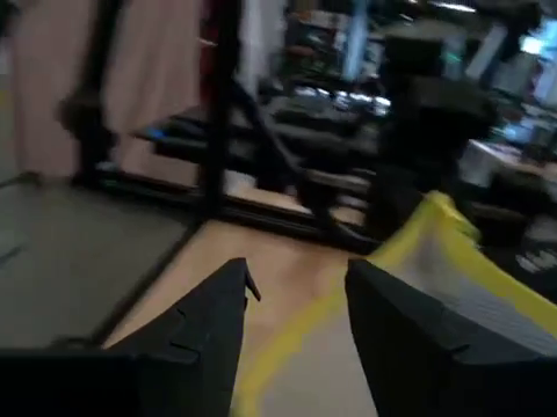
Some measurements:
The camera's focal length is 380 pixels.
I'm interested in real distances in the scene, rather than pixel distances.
the point at (368, 203)–the point at (286, 261) distance: 28.9 cm
camera depth of the point at (405, 217): 27.5 cm
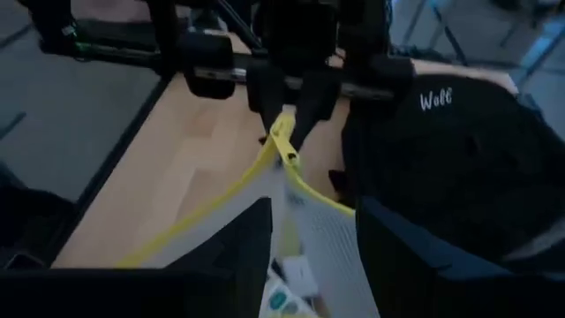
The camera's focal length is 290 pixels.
the point at (546, 41)–the point at (495, 21) distance: 50.8 cm
camera depth of the point at (546, 41): 261.8 cm
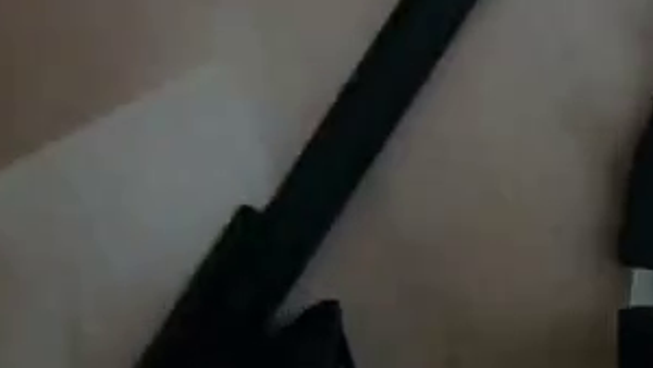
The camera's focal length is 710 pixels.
the point at (397, 199)–the point at (229, 112) distance: 3.0 cm
camera depth of the point at (229, 112): 11.5 cm
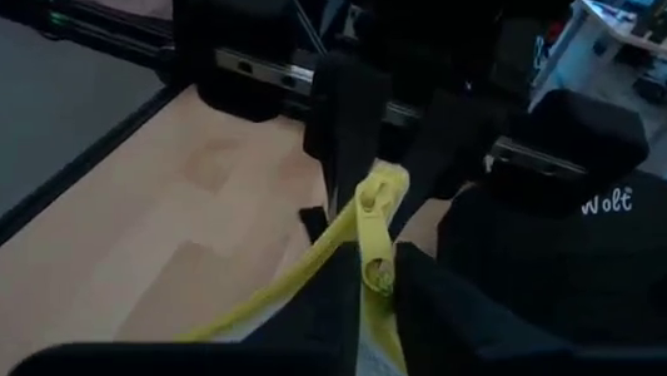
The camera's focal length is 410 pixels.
the point at (292, 237)–the point at (462, 351) distance: 33.1 cm
camera depth of the point at (601, 19): 206.4 cm
